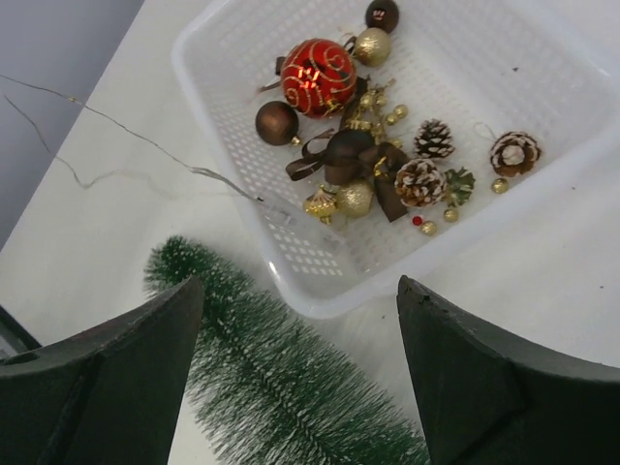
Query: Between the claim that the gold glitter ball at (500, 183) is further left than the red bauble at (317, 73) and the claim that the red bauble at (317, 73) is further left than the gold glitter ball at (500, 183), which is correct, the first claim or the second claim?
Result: the second claim
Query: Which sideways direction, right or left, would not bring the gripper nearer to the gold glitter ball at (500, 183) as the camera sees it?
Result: left
